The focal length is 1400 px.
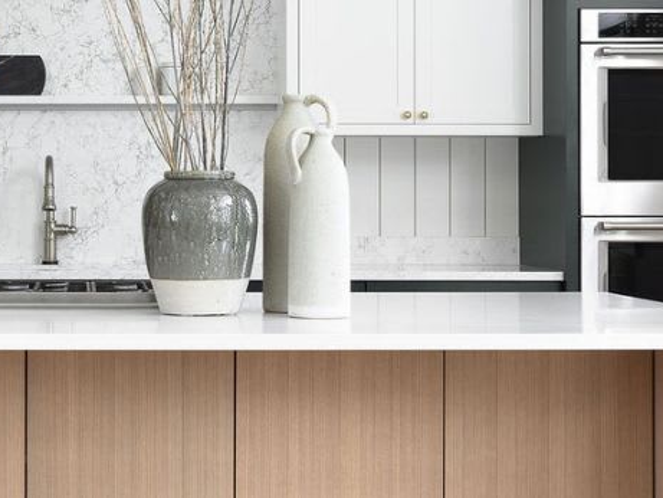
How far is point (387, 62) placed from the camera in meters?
3.88

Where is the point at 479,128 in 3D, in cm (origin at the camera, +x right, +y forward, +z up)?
(39, 395, 33)

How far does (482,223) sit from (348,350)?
2671mm

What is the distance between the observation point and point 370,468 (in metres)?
1.90

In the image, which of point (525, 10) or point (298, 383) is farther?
point (525, 10)

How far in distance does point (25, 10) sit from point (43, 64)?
0.17 m

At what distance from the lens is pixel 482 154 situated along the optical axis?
4.33m

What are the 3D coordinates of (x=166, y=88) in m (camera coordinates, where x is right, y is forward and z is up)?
(-0.46, 3.92, 0.45)

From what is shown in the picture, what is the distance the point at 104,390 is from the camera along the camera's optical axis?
1.82 metres

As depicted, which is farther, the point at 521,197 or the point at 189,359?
the point at 521,197

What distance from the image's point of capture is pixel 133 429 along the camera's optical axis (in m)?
1.83

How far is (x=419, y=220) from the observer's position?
4.33 meters

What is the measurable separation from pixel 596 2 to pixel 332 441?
7.22 ft

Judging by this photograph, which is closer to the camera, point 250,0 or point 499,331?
point 499,331

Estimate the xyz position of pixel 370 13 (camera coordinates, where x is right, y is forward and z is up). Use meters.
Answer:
(0.10, 3.87, 0.63)

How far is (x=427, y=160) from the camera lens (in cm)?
431

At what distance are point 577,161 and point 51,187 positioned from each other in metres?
1.44

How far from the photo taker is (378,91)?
3891mm

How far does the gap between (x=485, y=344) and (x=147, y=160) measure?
8.75 feet

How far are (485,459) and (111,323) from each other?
557mm

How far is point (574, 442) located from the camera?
76.1 inches
